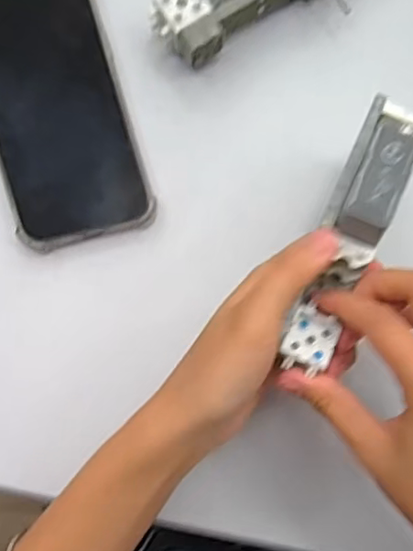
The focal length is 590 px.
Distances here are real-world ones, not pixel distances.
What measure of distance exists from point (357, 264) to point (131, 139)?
0.546ft

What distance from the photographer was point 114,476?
297mm

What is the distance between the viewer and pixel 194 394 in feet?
0.913

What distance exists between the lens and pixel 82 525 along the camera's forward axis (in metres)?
0.299

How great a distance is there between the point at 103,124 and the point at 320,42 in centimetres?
14.9

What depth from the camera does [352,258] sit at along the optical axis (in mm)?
289

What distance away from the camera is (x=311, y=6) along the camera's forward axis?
0.392m

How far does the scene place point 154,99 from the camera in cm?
38.5

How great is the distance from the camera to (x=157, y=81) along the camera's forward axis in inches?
15.20

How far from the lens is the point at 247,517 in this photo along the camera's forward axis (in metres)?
0.355

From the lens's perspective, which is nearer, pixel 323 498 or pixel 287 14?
pixel 323 498

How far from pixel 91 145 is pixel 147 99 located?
1.80 inches

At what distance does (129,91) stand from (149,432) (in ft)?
0.686

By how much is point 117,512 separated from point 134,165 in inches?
7.88

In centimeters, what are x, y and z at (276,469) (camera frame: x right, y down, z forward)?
(4.4, 12.3, 35.7)

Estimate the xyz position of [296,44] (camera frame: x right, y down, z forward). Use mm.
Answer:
(60, -147, 394)

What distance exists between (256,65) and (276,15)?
1.31 inches

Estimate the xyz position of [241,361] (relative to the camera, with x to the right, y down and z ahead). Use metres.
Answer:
(0.016, 0.040, 0.267)

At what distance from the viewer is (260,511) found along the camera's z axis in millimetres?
355
